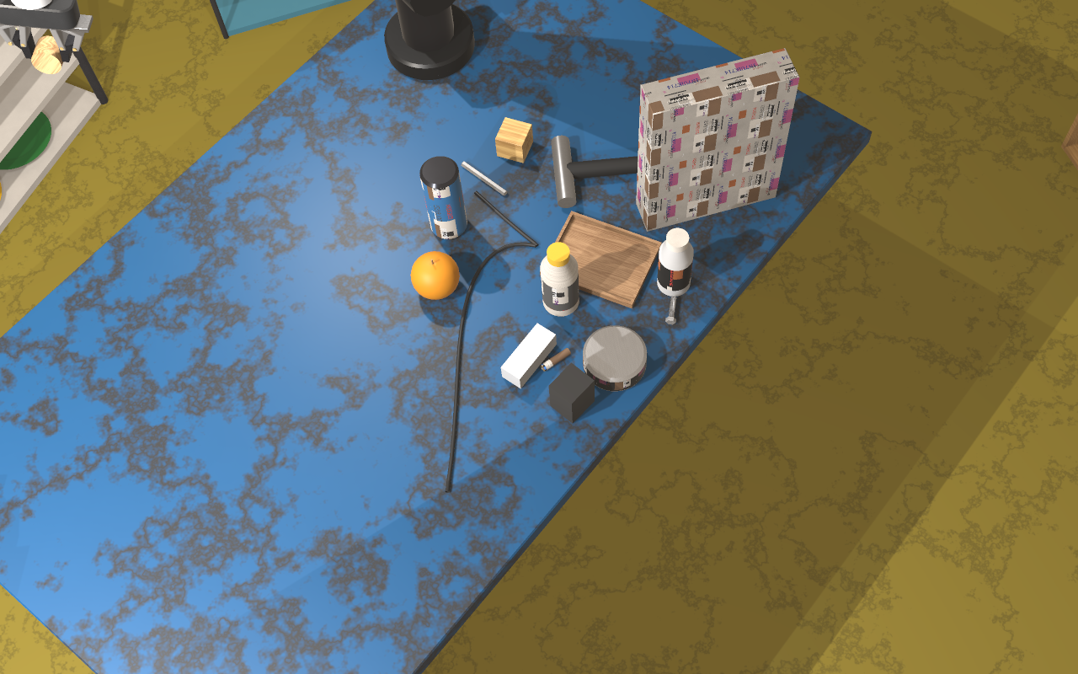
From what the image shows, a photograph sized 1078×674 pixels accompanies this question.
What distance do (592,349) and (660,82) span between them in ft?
1.17

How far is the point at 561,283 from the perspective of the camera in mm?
1725

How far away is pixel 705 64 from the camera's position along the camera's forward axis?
2002mm

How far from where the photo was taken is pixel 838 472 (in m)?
2.54

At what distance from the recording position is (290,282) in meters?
1.85

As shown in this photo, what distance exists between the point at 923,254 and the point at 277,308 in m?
1.51

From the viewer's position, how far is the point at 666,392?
2638 millimetres

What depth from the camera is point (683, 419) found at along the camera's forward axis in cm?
260.7

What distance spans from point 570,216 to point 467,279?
17.4cm

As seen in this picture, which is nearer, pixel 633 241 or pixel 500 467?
pixel 500 467

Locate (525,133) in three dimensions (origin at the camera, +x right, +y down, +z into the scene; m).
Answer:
(-0.019, -0.295, 1.902)

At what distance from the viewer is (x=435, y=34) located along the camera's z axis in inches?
77.30

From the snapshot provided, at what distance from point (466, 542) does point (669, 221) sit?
1.784ft

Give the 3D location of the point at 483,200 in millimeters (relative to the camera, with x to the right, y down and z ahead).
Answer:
(-80, -196, 1894)

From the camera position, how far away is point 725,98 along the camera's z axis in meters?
1.64

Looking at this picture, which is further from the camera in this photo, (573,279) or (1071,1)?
(1071,1)

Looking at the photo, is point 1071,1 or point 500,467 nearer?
point 500,467

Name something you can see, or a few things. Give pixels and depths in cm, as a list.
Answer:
- block (529, 355): 174.4 cm
- can (615, 358): 172.9 cm
